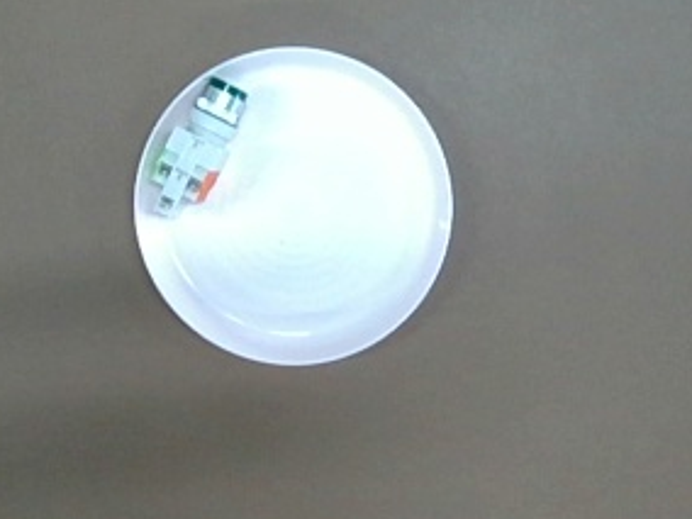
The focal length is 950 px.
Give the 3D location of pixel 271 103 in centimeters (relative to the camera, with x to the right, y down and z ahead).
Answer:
(-4.3, -9.1, 55.4)

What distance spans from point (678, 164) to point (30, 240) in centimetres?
39.0

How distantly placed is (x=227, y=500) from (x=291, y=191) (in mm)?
194

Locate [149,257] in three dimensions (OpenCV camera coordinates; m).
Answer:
(-0.114, -0.002, 0.551)

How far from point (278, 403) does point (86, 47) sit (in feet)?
0.787

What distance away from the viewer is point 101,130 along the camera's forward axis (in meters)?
0.559

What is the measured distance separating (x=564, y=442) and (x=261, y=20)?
12.31 inches

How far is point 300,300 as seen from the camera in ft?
1.860

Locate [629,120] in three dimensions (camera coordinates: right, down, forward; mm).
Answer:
(169, -83, 557)

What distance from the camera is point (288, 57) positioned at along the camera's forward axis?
0.546m

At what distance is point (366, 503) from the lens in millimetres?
582

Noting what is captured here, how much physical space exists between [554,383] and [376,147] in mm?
180

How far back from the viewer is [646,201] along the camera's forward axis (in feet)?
1.845

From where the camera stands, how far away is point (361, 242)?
563 mm

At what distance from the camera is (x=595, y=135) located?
0.558m

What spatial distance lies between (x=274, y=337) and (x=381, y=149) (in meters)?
0.128

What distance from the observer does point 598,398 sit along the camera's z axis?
575mm

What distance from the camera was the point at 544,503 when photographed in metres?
0.582
